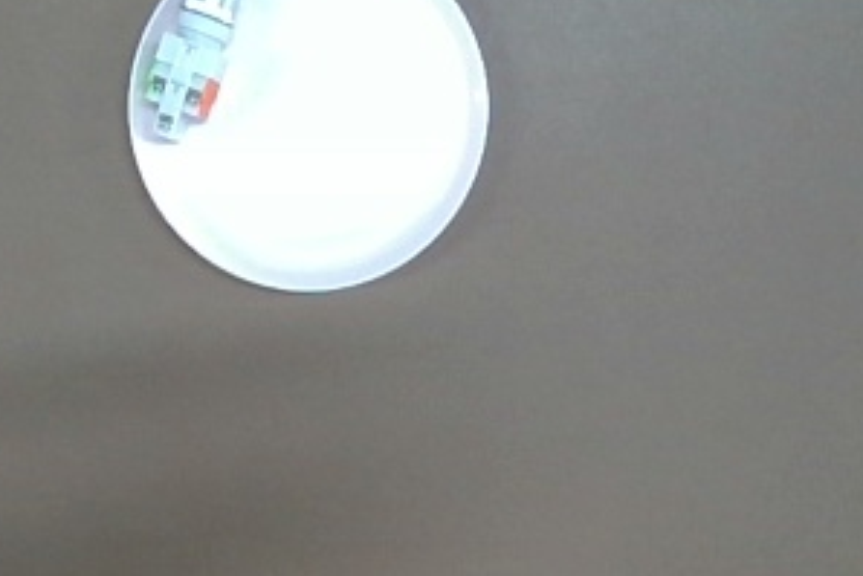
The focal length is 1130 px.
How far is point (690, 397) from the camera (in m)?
0.611
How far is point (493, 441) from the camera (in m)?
0.619
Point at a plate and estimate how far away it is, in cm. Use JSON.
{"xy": [331, 163], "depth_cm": 59.3}
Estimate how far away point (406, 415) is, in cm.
61.8
